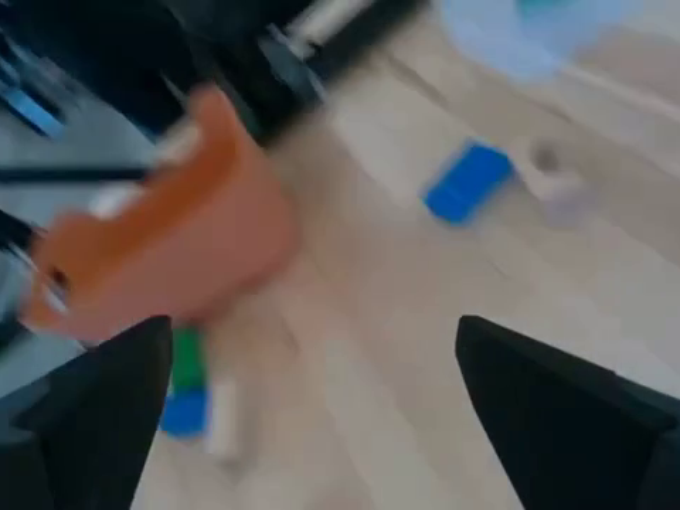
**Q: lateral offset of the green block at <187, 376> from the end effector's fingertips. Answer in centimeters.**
Close to 9.2 cm to the left.

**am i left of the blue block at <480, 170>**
Yes.

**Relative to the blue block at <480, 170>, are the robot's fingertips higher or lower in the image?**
In the image, the robot's fingertips appear lower than the blue block at <480, 170>.

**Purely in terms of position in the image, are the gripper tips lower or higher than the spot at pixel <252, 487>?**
The gripper tips are higher in the image.

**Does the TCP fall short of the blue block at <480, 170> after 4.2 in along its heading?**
Yes.

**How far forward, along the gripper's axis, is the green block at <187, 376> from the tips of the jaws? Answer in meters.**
About 0.251 m.

